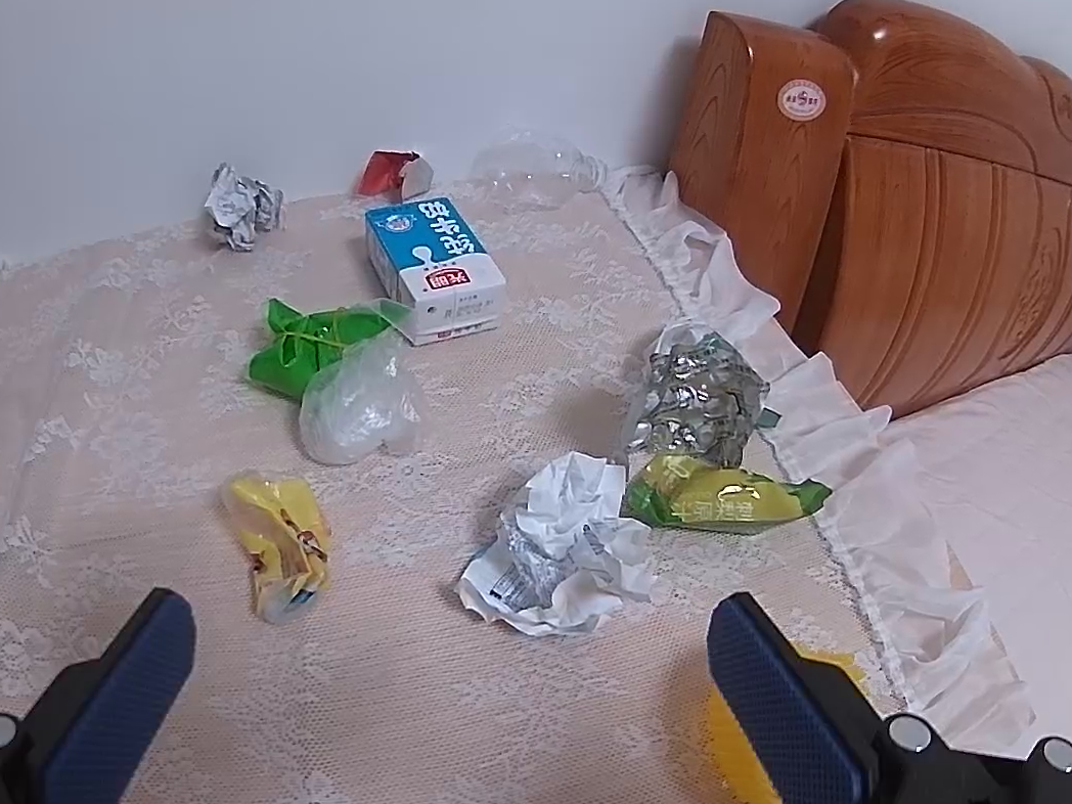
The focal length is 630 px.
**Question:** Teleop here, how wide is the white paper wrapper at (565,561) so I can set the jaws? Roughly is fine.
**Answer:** Around 8 cm.

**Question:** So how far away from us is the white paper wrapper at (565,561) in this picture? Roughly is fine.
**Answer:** Around 29 cm.

